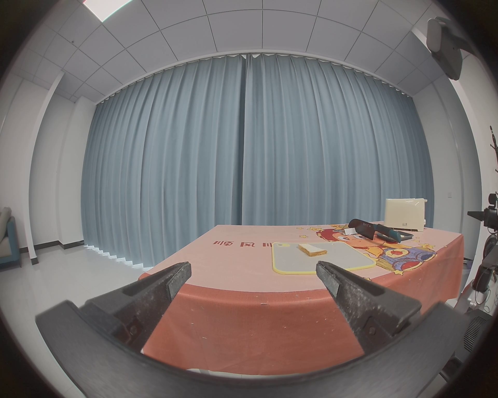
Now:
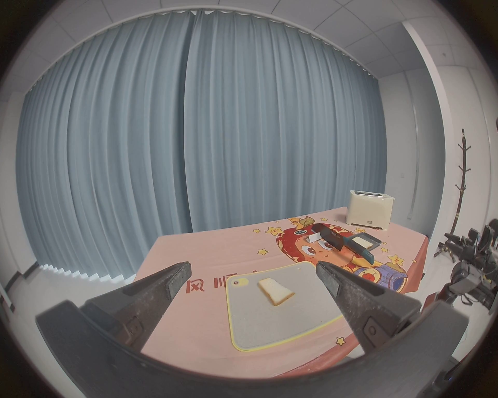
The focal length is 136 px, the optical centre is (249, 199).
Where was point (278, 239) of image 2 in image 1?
[318, 232]
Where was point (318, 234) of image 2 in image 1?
[353, 229]
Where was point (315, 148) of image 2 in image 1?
[357, 170]
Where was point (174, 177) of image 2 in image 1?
[233, 189]
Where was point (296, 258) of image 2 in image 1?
[331, 240]
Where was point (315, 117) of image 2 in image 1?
[355, 141]
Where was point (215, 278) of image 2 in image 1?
[264, 243]
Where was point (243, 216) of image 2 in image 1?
hidden
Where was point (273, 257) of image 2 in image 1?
[312, 239]
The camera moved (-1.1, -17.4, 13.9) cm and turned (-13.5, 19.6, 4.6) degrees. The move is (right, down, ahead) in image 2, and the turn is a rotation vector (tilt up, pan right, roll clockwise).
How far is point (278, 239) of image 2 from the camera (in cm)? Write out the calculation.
In image 1: (318, 232)
Lens distortion: too large to triangulate
Estimated depth ≈ 52.7 cm
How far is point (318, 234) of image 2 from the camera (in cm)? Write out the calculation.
In image 1: (353, 229)
Lens distortion: too large to triangulate
Estimated depth ≈ 50.1 cm
